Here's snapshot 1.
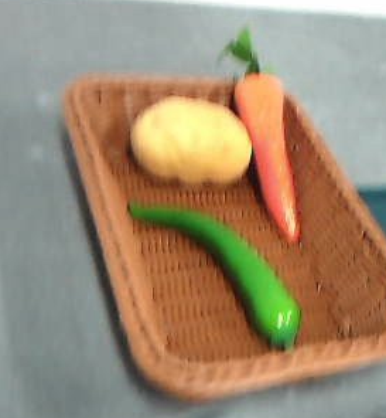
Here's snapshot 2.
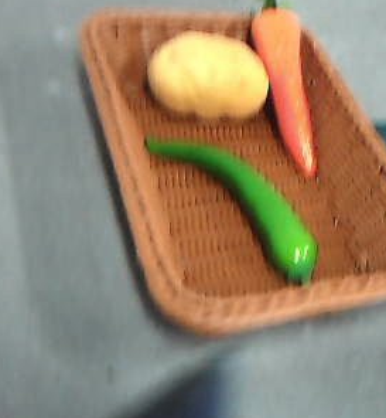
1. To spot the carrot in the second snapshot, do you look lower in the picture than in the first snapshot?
no
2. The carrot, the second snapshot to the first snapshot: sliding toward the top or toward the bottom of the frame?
toward the bottom
